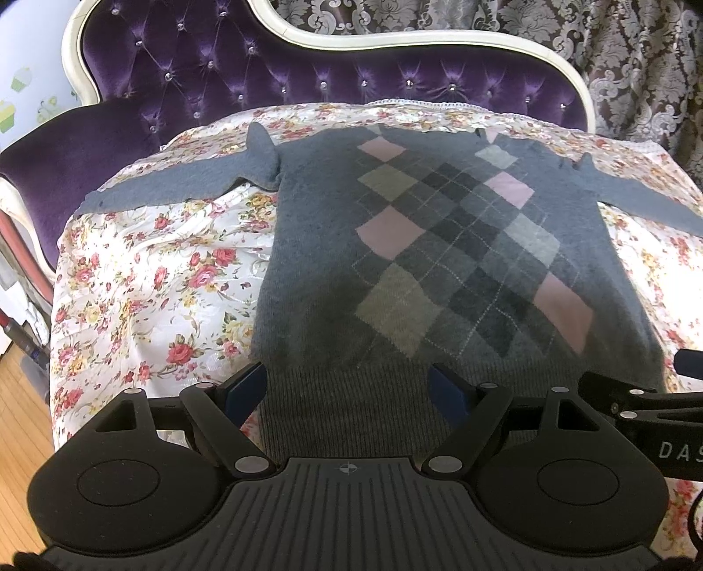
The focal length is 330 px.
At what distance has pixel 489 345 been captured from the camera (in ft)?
0.662

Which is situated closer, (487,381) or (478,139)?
(487,381)

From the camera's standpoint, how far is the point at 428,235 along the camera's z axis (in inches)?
11.45

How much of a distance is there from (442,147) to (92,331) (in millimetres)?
514

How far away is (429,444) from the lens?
0.164m

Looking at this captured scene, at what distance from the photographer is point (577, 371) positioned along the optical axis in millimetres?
179

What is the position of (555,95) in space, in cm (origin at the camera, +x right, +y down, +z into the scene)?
(49.3, -47.0, 55.3)

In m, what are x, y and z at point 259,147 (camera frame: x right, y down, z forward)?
(-0.113, -0.188, 0.382)

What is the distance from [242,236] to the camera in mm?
312

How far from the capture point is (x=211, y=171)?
411mm

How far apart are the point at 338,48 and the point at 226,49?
25.4 cm

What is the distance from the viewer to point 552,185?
352 mm

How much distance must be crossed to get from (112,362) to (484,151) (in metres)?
0.524

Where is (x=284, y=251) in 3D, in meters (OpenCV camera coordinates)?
(-0.056, -0.038, 0.286)

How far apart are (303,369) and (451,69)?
0.699 meters

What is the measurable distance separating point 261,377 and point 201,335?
0.113 m

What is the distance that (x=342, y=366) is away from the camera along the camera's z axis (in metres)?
0.202

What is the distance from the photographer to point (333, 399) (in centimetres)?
18.7

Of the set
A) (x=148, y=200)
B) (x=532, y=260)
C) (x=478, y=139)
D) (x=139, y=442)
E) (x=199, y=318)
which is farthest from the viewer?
(x=478, y=139)

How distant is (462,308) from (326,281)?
0.106 meters

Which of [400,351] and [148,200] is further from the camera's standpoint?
[148,200]

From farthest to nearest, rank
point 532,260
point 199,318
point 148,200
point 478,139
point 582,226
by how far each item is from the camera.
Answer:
point 478,139
point 148,200
point 582,226
point 532,260
point 199,318

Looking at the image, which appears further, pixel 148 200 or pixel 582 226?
pixel 148 200
